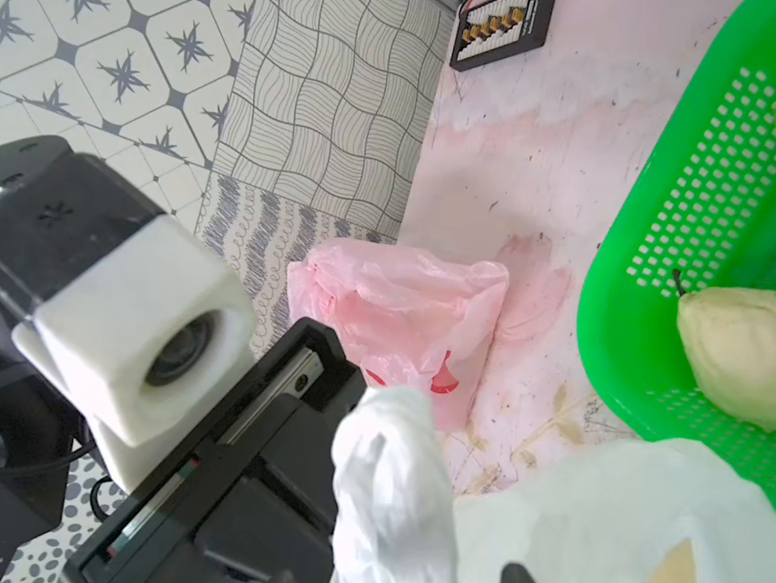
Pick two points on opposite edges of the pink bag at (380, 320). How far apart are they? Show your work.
Physical size ≈ 20.7 cm
Opposite edges: (288, 294), (488, 352)
Size in the image = sqrt((488 - 288)^2 + (352 - 294)^2) = 208 px
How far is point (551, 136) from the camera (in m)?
0.523
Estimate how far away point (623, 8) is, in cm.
48.1
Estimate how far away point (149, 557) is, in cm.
13.7
